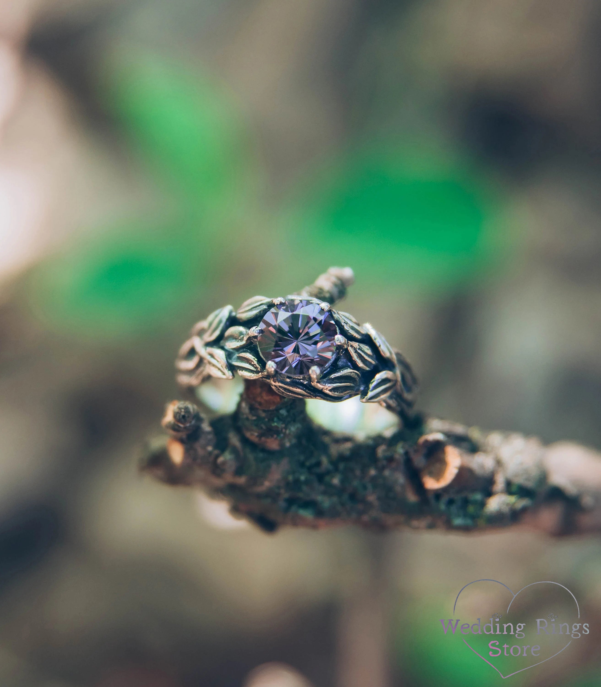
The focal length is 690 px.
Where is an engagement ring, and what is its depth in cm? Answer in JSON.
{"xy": [299, 347], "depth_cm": 5.5}
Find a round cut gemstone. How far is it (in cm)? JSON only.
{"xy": [296, 336], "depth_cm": 5.5}
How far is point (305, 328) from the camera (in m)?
0.06
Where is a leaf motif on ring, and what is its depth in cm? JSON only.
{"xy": [339, 383], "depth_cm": 5.6}
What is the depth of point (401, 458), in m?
0.07
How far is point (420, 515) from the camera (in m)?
0.07
